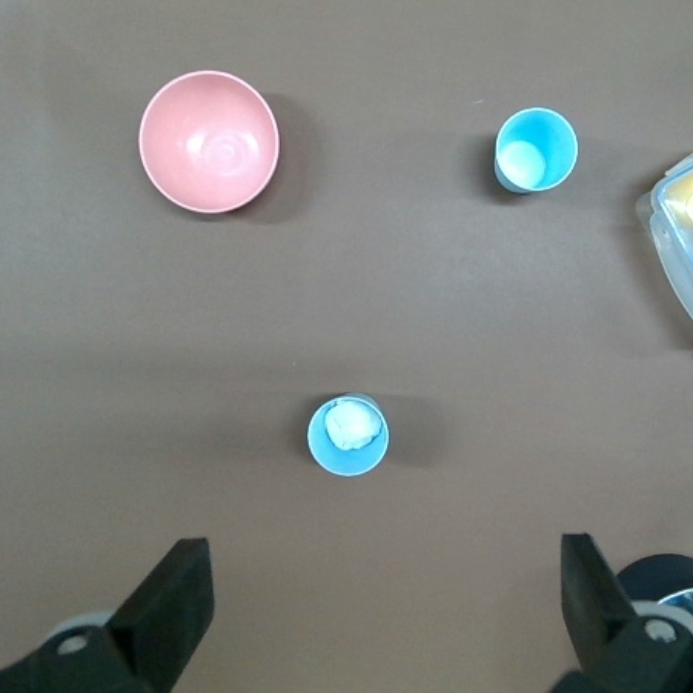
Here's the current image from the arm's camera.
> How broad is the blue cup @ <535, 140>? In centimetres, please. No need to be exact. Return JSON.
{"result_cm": 8}
